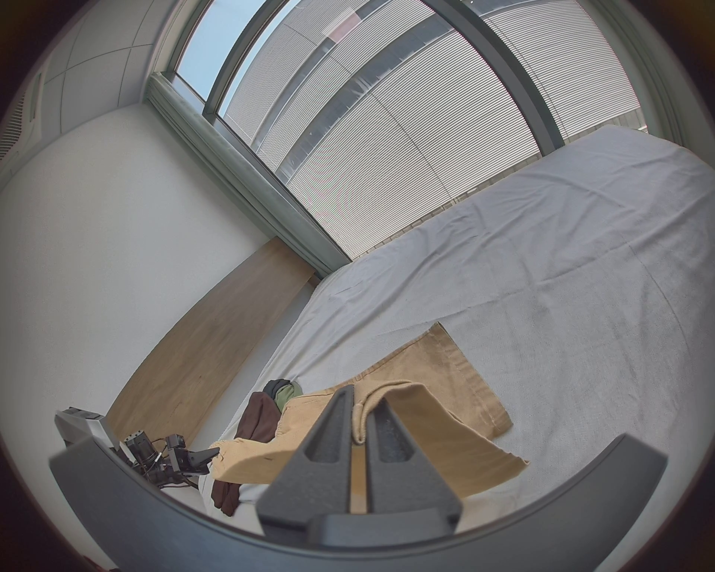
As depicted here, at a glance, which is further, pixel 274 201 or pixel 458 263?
pixel 274 201

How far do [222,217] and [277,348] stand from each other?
0.963 m

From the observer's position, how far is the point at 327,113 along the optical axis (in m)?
0.829

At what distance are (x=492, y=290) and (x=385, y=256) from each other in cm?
62.1

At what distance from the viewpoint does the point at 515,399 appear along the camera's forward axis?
183mm

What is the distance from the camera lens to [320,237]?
1.233 m

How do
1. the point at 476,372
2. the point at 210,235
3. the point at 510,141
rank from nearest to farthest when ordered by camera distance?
the point at 476,372 < the point at 510,141 < the point at 210,235

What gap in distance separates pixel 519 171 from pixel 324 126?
3.300 ft

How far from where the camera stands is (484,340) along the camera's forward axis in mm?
282

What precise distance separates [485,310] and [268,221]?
1314mm

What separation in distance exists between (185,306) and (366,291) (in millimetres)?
934

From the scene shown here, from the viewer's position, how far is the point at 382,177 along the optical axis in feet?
3.161

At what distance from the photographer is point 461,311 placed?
363 mm

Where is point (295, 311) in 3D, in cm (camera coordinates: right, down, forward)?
(-39.2, 16.4, 120.3)

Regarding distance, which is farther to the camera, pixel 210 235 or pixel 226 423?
pixel 210 235

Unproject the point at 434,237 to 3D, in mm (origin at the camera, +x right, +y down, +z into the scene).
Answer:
(301, -191, 709)

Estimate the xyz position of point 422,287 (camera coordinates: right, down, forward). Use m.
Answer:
(0.182, 0.003, 0.520)

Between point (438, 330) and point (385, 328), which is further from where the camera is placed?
point (385, 328)

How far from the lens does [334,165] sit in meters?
1.002

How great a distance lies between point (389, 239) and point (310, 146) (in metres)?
0.745

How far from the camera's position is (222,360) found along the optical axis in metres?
0.805

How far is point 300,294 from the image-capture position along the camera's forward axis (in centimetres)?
128.6

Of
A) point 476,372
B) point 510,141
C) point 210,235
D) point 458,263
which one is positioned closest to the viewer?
point 476,372
